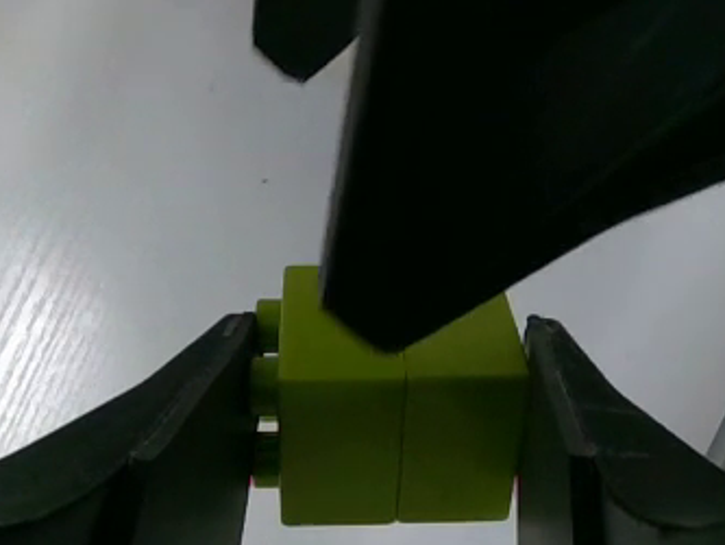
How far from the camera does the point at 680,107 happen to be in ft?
0.273

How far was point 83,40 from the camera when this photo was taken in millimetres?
291

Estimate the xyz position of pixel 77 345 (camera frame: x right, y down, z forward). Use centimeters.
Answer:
(-10.0, 2.5, 30.6)

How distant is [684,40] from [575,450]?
0.042 metres

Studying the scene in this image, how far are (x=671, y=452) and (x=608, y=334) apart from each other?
283 mm

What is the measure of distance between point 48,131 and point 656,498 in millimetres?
265

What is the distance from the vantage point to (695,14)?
76mm

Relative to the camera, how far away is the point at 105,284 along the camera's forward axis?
305 millimetres

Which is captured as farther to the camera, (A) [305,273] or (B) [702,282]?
(B) [702,282]

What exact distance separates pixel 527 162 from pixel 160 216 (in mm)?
239

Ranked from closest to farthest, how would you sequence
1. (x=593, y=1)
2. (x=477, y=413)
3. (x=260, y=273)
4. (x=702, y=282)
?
(x=593, y=1) < (x=477, y=413) < (x=260, y=273) < (x=702, y=282)

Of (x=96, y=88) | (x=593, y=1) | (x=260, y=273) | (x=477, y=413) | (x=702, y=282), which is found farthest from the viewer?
(x=702, y=282)

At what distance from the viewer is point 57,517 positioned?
0.225 ft

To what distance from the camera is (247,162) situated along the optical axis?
1.022 ft

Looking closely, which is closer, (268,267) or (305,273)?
(305,273)

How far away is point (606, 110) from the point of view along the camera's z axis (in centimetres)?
8.2

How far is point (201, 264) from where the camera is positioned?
0.313 m

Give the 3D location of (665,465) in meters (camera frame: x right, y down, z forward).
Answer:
(0.030, 0.019, 0.083)

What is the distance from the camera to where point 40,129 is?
292 millimetres

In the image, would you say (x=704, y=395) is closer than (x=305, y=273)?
No

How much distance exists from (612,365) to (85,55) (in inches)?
9.51

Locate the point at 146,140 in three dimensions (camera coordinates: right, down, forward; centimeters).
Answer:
(-7.5, -4.6, 30.2)
